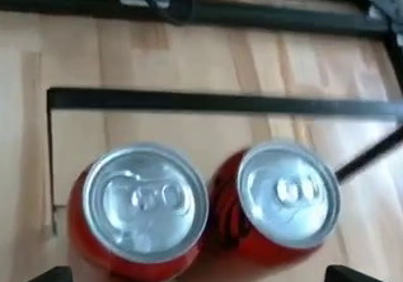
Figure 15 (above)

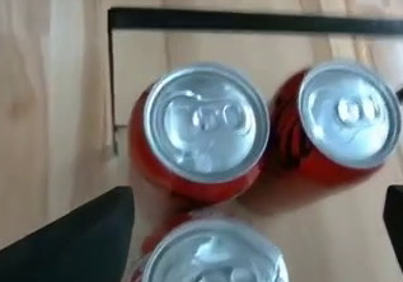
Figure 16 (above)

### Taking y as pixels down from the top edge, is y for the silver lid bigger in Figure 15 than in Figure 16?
Yes

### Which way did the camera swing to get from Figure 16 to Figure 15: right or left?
Right

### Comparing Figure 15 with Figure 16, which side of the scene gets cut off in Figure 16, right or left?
Right

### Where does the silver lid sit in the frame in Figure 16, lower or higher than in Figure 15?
Higher

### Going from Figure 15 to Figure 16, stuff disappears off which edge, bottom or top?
Top

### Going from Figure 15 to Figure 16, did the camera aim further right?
No

